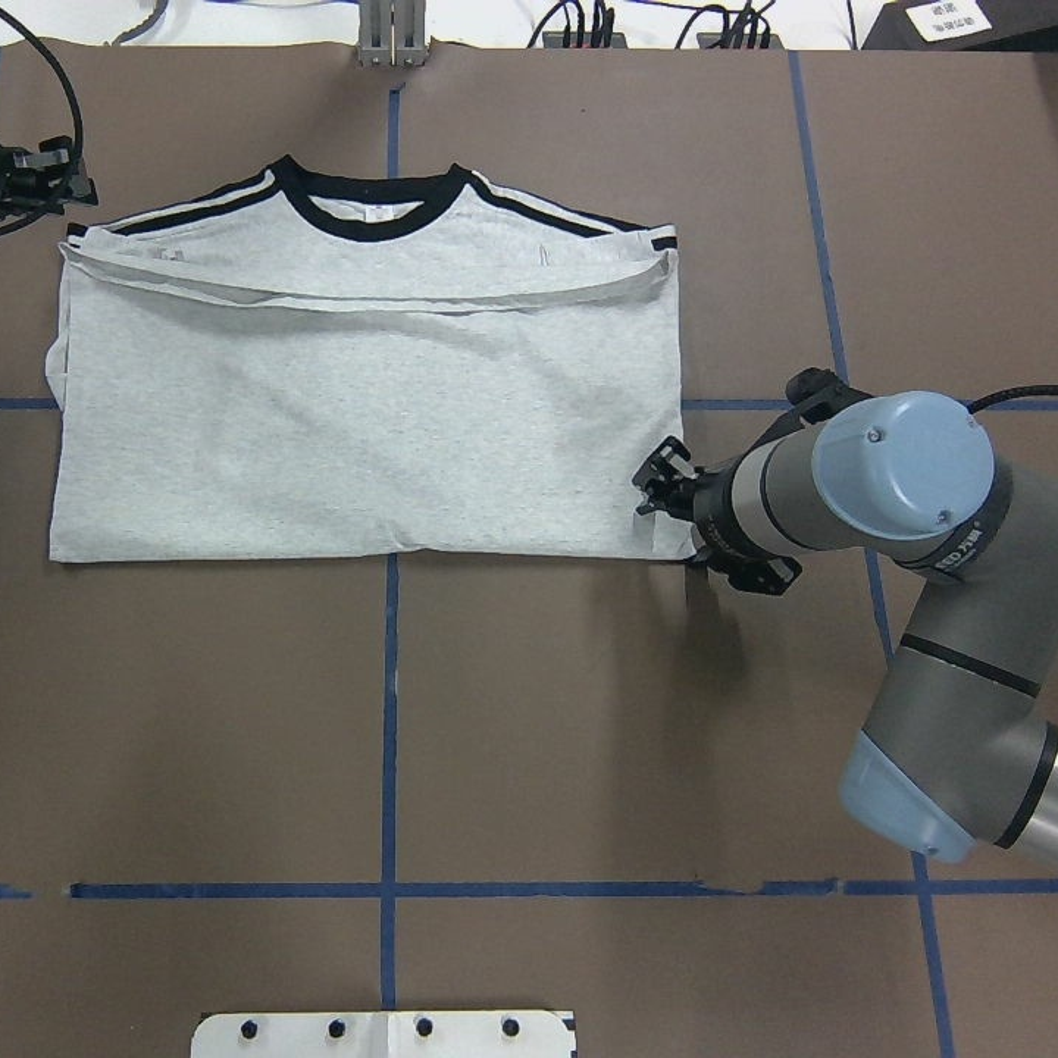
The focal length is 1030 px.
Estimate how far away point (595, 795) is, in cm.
78.6
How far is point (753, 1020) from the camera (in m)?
0.731
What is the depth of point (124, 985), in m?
0.733
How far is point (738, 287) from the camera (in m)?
0.942
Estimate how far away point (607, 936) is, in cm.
75.1
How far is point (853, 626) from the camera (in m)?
0.831
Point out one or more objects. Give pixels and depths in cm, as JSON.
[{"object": "aluminium frame post", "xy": [393, 33], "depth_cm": 99.2}]
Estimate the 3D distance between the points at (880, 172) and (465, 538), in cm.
55.8
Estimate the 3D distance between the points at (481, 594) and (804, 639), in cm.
26.2
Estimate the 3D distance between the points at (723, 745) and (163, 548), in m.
0.470
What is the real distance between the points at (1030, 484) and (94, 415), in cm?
68.2
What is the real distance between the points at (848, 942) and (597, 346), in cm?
51.2
